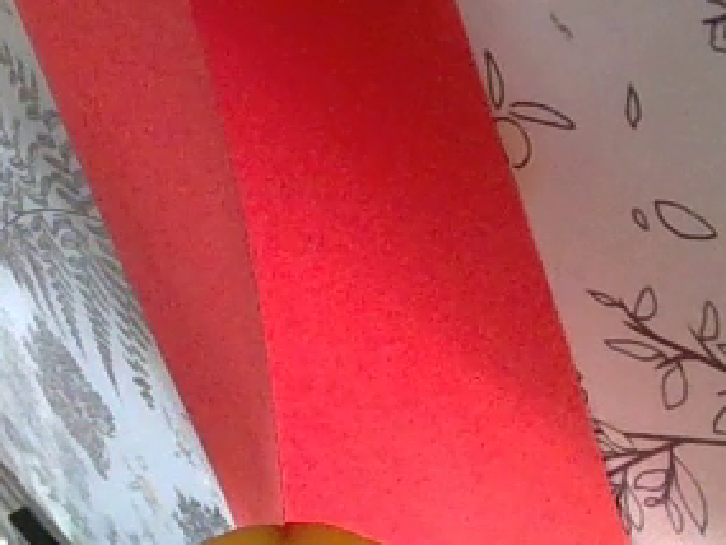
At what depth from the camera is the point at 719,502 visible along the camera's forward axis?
92mm

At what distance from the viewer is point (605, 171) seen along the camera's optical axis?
8.3cm

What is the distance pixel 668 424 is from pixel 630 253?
0.056 ft

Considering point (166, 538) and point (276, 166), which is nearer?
point (276, 166)

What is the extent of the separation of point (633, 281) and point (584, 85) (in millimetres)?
18

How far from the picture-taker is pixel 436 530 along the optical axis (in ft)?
0.360

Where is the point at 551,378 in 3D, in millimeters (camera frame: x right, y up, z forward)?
(18, -10, 99)

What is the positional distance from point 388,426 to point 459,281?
0.018m

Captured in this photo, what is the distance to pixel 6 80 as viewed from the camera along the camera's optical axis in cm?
20.4

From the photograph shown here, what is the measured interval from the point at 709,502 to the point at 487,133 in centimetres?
3.8

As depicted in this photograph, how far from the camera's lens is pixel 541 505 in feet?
0.343

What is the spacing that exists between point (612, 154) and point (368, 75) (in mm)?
23

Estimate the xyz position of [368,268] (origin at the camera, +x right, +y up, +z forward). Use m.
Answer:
(0.000, 0.001, 0.099)

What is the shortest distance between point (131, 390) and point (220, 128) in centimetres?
15.0

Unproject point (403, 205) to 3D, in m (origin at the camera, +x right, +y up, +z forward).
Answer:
(0.004, 0.007, 0.095)

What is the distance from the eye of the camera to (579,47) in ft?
0.259

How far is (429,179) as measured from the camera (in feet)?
0.307

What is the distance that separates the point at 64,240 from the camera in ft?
0.730

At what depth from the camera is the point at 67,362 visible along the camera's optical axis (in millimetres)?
276

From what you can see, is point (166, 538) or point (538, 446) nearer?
point (538, 446)

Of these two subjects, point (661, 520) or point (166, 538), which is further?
point (166, 538)
